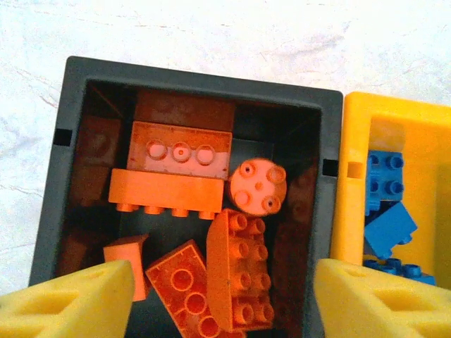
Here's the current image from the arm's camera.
1. To bring the blue lego at <392, 229> horizontally closer to the orange-red lego at <238, 281>, is moving it rightward in the image the wrong way?
Yes
2. If we keep only the pixel columns to the right of the blue lego at <392, 229>'s center, is the orange-red lego at <238, 281>'s center kept?
No
3. Ranking the objects by how close they appear to the image's bottom edge, closest first, does the orange-red lego at <238, 281> rank above the blue lego at <392, 229>?
Yes
